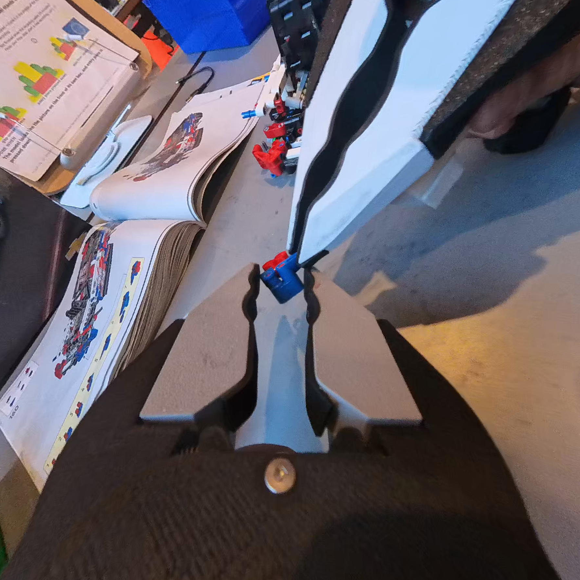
> what depth is point (x=422, y=262) at
(in centimetres) Roughly is fine. Use a full sentence.
Point (x=422, y=262) is at a depth of 16 centimeters.
> distance from camera to the board seen at (x=38, y=81)? (in centimetres) Roughly is fine. Use a full sentence.
The range from the camera to the board seen at (x=38, y=81) is 37 centimeters.
> Give me the range from the camera to point (x=386, y=379). (in centimetres) Roughly is fine. Use a full sentence.
Seen from the camera, point (x=386, y=379) lies at a depth of 7 centimeters.
> How far back from the lens is the blue bin seen at (x=207, y=13)? (in centimetres) Roughly is fine. Use a full sentence.
From where the picture was taken, the blue bin seen at (x=207, y=13) is about 44 centimeters away.
> Let me check the distance from the blue bin seen at (x=207, y=13) to the board seen at (x=38, y=81). (in centimetres) Roughly is fine. Use a full sentence.
The direct distance between the blue bin seen at (x=207, y=13) and the board seen at (x=38, y=81) works out to 28 centimeters.
> Relative to the camera, is point (x=350, y=503) farther off than the small blue-and-red Lego piece assembly seen at (x=283, y=281)? Return a boolean.
False
> Which is closest to the camera between point (x=415, y=37) and point (x=66, y=50)? Use a full sentence.
Comparing point (x=415, y=37) and point (x=66, y=50), the smaller distance from the camera belongs to point (x=415, y=37).
